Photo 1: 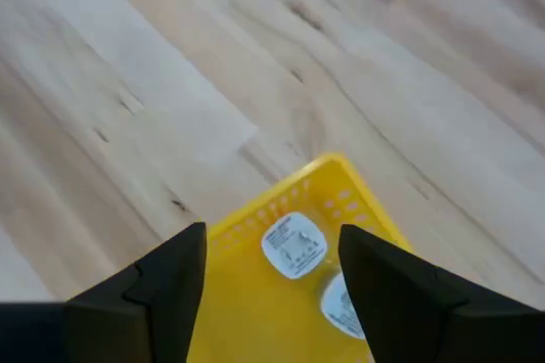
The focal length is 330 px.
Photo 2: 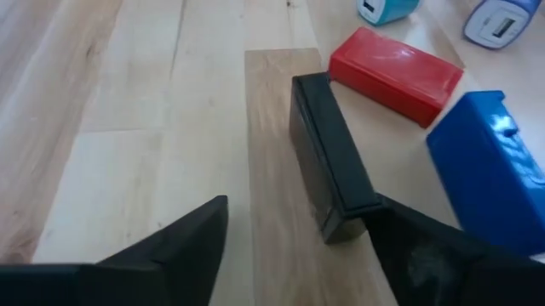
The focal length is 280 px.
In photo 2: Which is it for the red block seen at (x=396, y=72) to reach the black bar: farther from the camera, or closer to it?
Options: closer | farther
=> closer
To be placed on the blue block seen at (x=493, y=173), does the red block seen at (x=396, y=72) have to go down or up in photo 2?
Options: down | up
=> down
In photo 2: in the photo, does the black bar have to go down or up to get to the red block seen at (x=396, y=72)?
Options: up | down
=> up
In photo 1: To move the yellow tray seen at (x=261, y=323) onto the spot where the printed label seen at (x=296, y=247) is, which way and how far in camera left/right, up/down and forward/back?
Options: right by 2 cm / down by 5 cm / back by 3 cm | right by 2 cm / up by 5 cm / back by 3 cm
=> right by 2 cm / up by 5 cm / back by 3 cm
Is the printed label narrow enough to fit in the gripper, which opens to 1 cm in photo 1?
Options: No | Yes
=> No
